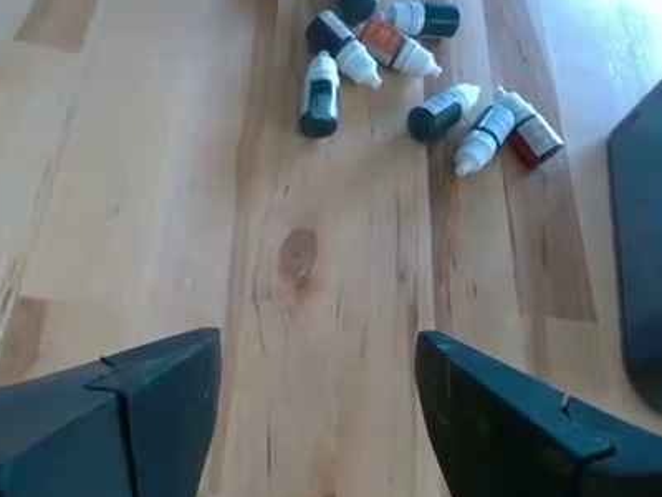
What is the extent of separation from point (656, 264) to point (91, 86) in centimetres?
28.0

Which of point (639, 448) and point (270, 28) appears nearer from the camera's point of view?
point (639, 448)

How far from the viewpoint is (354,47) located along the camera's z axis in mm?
283

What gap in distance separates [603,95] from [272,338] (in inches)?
10.68

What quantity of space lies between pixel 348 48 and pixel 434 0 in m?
0.074

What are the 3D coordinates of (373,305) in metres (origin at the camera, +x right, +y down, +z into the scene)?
(0.018, 0.025, 0.242)

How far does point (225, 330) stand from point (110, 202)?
0.246ft

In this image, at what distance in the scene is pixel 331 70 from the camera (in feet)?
0.898

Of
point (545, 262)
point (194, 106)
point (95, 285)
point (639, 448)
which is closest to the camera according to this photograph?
point (639, 448)

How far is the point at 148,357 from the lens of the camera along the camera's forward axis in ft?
0.276

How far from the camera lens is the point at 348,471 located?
0.682 ft

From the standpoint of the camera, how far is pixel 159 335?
20.6cm

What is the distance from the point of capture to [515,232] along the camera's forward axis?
28.5 centimetres

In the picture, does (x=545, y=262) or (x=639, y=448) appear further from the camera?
(x=545, y=262)

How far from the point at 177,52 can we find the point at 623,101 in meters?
0.277

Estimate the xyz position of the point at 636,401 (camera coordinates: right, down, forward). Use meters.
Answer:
(0.142, 0.072, 0.264)

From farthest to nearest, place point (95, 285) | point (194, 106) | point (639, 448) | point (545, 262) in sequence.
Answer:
point (545, 262), point (194, 106), point (95, 285), point (639, 448)

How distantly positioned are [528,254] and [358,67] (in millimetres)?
129

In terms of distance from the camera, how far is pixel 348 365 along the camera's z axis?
22.6 cm

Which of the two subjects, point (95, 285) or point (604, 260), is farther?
point (604, 260)

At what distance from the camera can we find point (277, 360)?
0.714ft

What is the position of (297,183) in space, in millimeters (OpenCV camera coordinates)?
(-17, -31, 257)

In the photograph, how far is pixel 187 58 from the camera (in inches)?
10.61
